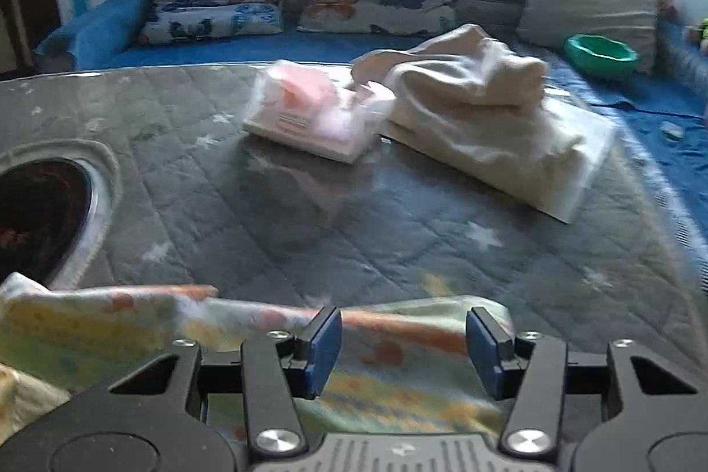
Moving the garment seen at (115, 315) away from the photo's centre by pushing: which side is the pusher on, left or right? right
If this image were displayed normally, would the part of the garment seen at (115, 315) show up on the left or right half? left
